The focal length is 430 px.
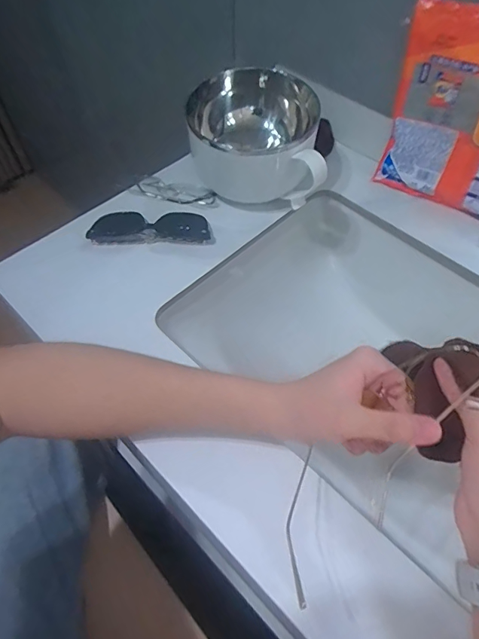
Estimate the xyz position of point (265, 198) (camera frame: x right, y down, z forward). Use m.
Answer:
(0.033, -0.153, 0.542)

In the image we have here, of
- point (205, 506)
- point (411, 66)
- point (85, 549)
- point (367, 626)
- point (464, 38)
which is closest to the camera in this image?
point (367, 626)

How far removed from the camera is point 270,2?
2.367ft

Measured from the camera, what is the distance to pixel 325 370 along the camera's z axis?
1.130 feet

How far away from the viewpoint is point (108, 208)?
55.2 centimetres

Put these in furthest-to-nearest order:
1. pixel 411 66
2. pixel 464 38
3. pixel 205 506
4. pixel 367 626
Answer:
pixel 411 66
pixel 464 38
pixel 205 506
pixel 367 626

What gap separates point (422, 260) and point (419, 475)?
289mm

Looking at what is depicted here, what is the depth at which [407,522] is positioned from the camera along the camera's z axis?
42.9 centimetres

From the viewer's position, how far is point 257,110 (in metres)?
0.54

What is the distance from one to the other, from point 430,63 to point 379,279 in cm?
27.1

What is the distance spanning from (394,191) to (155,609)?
648mm

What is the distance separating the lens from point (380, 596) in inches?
12.31

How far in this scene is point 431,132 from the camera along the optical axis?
510 millimetres

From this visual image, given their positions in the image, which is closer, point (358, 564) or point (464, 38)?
point (358, 564)

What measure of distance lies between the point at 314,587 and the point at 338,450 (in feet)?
0.53

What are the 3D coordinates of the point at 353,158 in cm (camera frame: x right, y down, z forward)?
(16.4, -23.1, 61.2)

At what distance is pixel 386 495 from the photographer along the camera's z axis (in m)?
0.45

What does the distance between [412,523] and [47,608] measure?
44.1 cm

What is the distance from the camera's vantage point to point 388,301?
637 mm

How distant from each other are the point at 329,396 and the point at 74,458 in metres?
0.49

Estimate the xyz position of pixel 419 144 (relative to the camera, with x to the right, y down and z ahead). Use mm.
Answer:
(221, -215, 524)

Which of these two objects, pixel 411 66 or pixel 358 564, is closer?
pixel 358 564

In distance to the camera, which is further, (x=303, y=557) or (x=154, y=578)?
(x=154, y=578)
